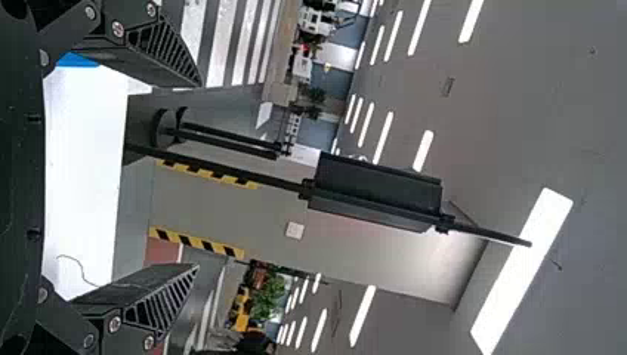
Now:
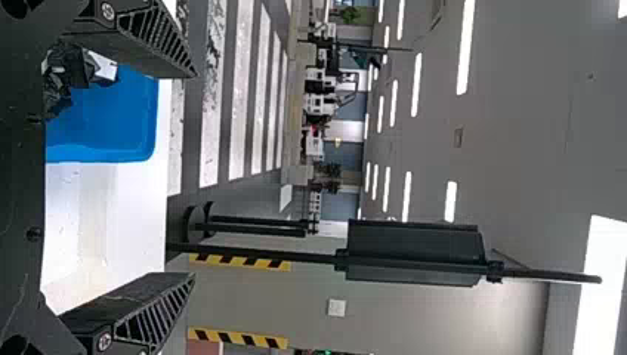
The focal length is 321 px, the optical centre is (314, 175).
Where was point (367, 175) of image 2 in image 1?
[350, 106]
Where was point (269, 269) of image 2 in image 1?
[236, 185]
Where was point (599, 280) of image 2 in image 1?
[530, 245]
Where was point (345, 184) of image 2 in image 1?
[326, 112]
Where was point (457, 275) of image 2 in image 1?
[411, 221]
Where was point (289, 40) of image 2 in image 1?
out of view
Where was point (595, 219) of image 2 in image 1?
[545, 192]
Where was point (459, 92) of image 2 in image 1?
[461, 40]
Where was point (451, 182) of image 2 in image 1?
[428, 131]
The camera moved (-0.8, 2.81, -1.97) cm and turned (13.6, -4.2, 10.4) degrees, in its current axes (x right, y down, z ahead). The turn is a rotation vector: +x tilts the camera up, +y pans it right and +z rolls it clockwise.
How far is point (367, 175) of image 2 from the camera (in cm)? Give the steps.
In image 1: (350, 106)
Lens distortion: small
Without the rotation = (350, 106) rotated by (-13.6, 4.2, -10.4) degrees = (367, 175)
Shift in x = 367 - 367 = 0 px, too small to triangulate
Depth ≈ 1091.2 cm
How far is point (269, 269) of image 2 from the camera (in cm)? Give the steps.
In image 1: (236, 185)
Lens distortion: small
Without the rotation = (236, 185) rotated by (-13.6, 4.2, -10.4) degrees = (268, 275)
Shift in y = 275 - 269 = 6 px, too small to triangulate
Depth ≈ 234.0 cm
